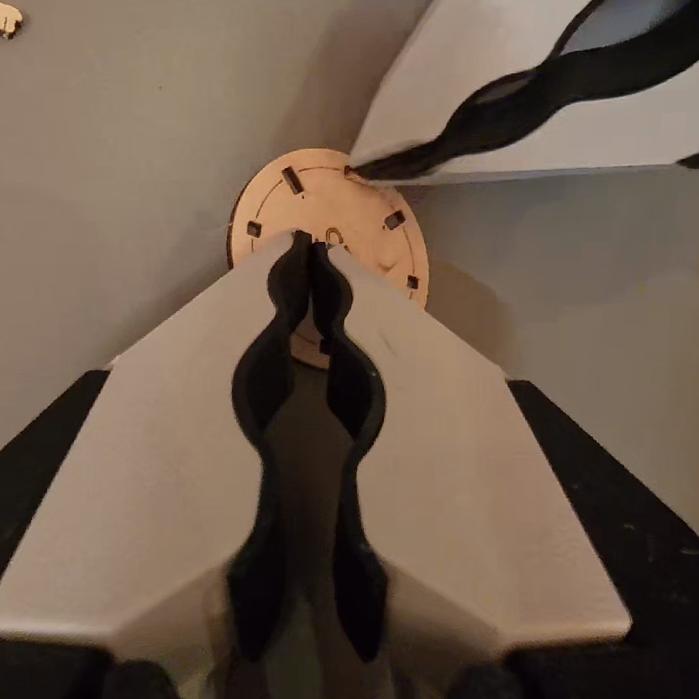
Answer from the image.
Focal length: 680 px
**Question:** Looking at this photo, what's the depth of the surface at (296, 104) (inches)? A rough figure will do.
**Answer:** roughly 6 inches

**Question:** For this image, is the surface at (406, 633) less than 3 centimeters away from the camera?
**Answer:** nope

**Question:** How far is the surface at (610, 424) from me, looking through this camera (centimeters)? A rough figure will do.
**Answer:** roughly 20 centimeters

